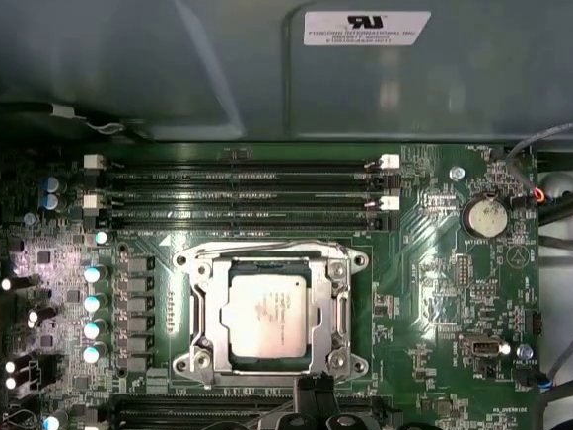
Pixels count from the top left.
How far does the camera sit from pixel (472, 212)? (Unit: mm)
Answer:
Its depth is about 202 mm.
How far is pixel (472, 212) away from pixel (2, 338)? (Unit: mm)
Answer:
That's roughly 257 mm.
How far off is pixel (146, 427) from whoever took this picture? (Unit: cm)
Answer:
I'd say 19.9 cm.
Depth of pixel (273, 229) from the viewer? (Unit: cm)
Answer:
I'd say 20.6 cm.
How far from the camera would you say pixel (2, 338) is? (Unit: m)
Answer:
It's roughly 0.204 m from the lens.
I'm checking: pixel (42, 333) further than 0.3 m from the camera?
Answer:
Nope
